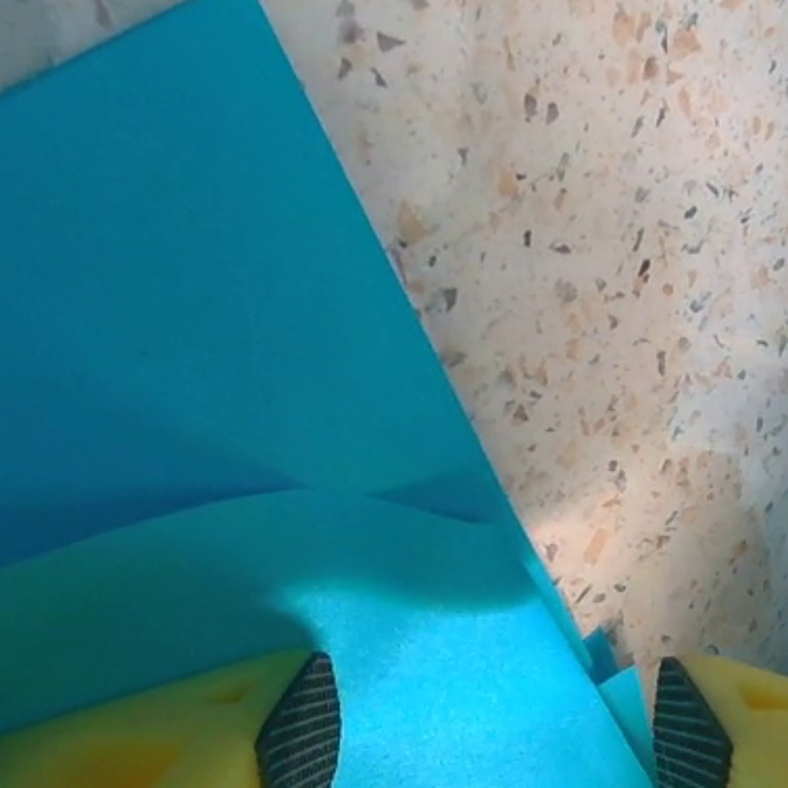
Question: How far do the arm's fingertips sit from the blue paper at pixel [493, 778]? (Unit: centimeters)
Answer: 2.7 centimeters

